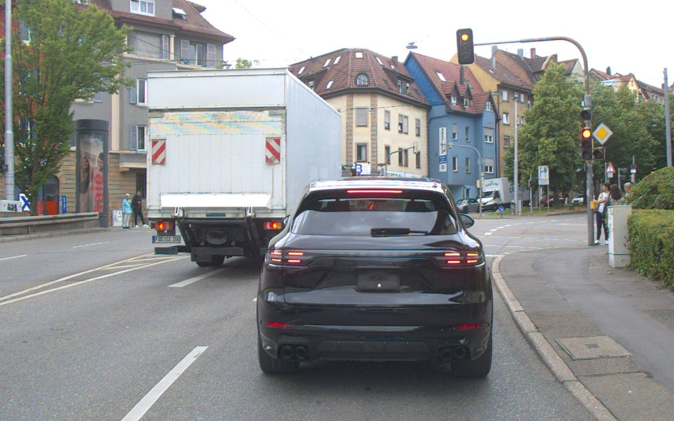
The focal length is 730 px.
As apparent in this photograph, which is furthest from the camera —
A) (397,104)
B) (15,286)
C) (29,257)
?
(397,104)

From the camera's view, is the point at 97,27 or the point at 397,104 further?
the point at 397,104

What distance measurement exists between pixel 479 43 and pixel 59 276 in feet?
46.9

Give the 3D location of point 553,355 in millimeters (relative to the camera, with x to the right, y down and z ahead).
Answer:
(2014, 1289, 6778)

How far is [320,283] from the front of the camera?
18.6ft

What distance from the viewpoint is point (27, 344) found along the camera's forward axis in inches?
293

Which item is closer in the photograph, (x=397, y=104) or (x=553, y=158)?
(x=553, y=158)

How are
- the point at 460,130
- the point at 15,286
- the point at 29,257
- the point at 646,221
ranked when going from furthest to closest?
the point at 460,130, the point at 29,257, the point at 15,286, the point at 646,221

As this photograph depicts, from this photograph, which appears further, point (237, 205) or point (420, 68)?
point (420, 68)

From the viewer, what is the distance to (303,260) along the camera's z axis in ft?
18.5

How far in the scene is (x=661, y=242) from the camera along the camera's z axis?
9950mm

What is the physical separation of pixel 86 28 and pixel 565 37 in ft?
62.3

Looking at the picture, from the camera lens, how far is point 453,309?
545 cm

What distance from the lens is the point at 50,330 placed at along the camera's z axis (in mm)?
8272

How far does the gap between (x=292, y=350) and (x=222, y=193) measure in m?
7.55

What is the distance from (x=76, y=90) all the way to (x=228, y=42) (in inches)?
1268

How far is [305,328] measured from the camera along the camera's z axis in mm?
5645

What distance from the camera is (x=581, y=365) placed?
6.41 meters

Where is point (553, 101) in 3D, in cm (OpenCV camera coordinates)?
(1892, -909, 6333)

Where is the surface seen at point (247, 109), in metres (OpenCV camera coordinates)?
(-1.55, -1.68, 12.80)

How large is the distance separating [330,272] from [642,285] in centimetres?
640

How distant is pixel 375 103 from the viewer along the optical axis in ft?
227

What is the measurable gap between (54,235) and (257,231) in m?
17.7
